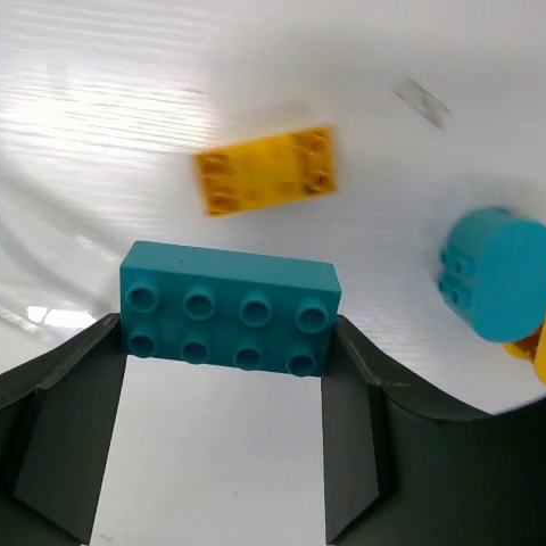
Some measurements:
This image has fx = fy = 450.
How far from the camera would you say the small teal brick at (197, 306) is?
12.7 cm
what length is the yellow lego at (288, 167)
6.1 cm
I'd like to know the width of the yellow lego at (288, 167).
3.1 cm
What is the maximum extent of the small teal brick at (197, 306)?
6.2 cm
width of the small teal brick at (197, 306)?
3.5 cm
